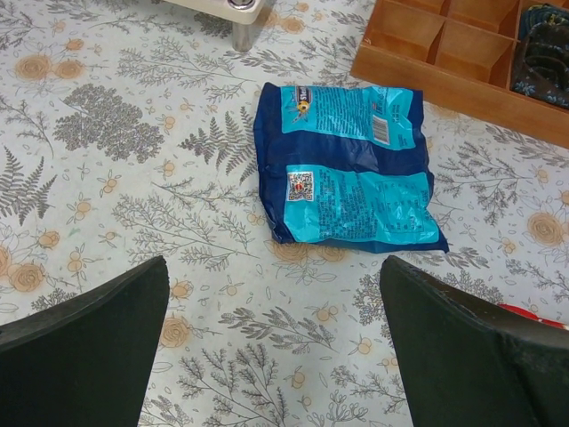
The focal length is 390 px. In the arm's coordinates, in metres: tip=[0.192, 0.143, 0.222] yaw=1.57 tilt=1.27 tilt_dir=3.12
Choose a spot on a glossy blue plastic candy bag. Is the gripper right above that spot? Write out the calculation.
Glossy blue plastic candy bag: at (346, 178)
Going straight down, the gripper lands at: (260, 331)
Gap right in the image ≈ 0.083 m
Gap up in the image ≈ 0.142 m
Image right, in the arm's axes = (cos(yaw), sin(yaw)) = (cos(1.57), sin(1.57)) = (0.001, 1.000)
Image up, in the arm's axes = (-sin(yaw), cos(yaw)) = (-1.000, 0.001)
Move = gap right × image right + gap up × image up = 0.083 × (0.001, 1.000) + 0.142 × (-1.000, 0.001) = (-0.142, 0.083) m
Goal = tip + move = (0.192, 0.143) + (-0.142, 0.083) = (0.050, 0.226) m
Distance to move = √((-0.142)² + 0.083²) = 0.164 m
Lined up (within 0.02 m)? 0.164 ≥ 0.02, so no
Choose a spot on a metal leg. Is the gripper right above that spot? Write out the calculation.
Metal leg: at (242, 30)
Going straight down, the gripper lands at: (260, 331)
Gap right in the image ≈ -0.025 m
Gap up in the image ≈ 0.336 m
Image right, in the arm's axes = (cos(yaw), sin(yaw)) = (cos(1.57), sin(1.57)) = (0.001, 1.000)
Image up, in the arm's axes = (-sin(yaw), cos(yaw)) = (-1.000, 0.001)
Move = gap right × image right + gap up × image up = -0.025 × (0.001, 1.000) + 0.336 × (-1.000, 0.001) = (-0.336, -0.025) m
Goal = tip + move = (0.192, 0.143) + (-0.336, -0.025) = (-0.144, 0.118) m
Distance to move = √((-0.336)² + (-0.025)²) = 0.337 m
Lined up (within 0.02 m)? 0.337 ≥ 0.02, so no
